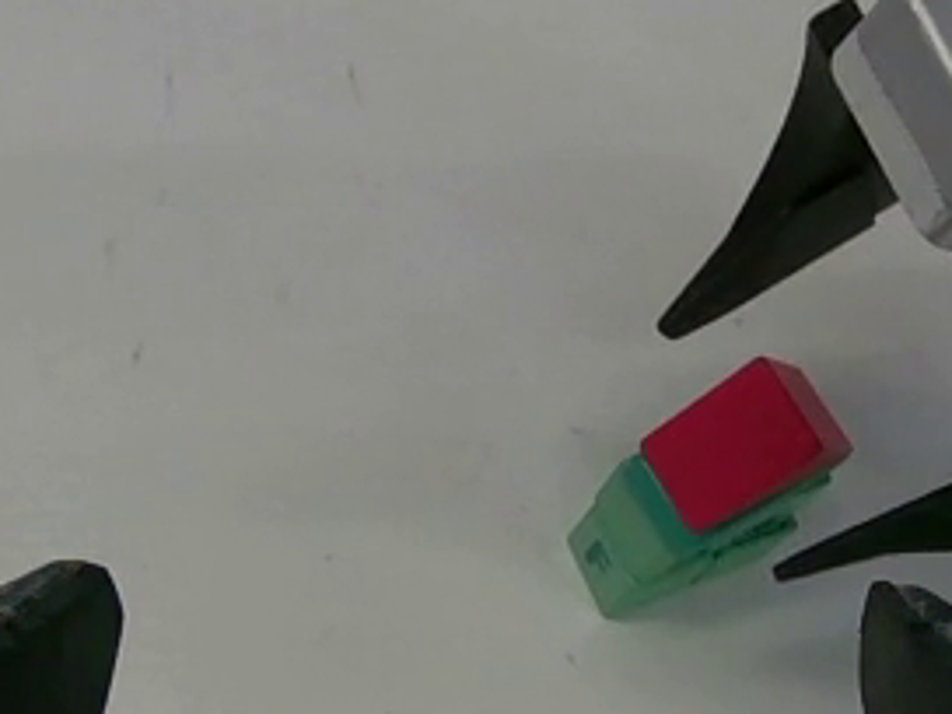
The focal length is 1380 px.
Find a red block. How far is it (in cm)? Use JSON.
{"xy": [757, 435], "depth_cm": 35.6}
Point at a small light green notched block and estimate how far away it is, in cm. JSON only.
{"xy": [642, 558], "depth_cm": 39.2}
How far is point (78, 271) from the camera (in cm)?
43.2
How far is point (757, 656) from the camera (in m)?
0.438
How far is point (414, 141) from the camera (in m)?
0.485
